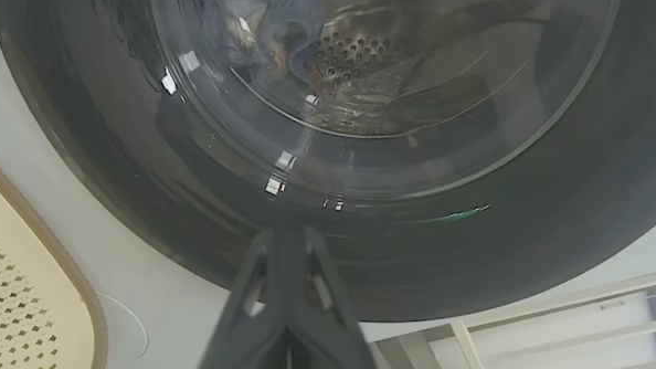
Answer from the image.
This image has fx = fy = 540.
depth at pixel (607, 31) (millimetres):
334
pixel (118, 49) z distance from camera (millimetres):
351
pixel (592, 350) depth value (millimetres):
1784
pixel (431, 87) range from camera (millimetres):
393
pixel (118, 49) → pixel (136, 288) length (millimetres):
248
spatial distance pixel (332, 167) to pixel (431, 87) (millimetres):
97
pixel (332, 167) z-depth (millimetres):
426
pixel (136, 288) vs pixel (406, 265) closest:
pixel (406, 265)
